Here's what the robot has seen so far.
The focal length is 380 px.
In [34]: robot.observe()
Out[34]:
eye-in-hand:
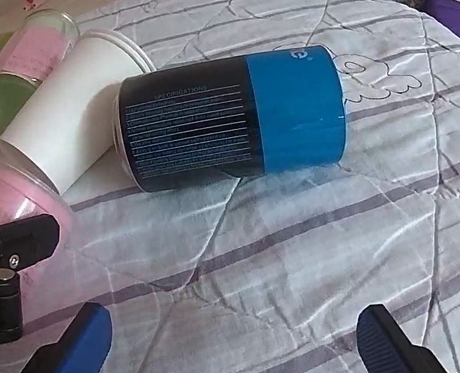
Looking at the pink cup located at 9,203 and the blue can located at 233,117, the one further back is the blue can.
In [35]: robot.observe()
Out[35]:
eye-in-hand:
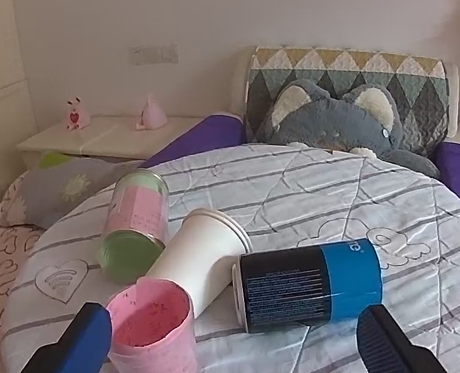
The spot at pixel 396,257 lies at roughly 35 cm from the camera.
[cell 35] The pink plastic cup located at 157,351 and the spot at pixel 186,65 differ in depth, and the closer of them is the pink plastic cup located at 157,351.
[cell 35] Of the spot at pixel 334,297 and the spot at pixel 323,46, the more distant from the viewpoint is the spot at pixel 323,46.
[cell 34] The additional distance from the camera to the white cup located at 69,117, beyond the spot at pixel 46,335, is 4 cm.
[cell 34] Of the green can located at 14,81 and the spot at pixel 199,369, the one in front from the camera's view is the spot at pixel 199,369.
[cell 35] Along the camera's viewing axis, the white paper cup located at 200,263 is 30 cm out.
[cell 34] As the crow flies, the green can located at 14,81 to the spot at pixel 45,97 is 5 cm.
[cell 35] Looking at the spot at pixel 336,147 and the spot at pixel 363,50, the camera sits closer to the spot at pixel 336,147.
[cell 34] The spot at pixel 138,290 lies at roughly 16 cm from the camera.
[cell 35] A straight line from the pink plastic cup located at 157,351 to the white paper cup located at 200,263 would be 10 cm long.
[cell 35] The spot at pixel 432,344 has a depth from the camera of 25 cm.
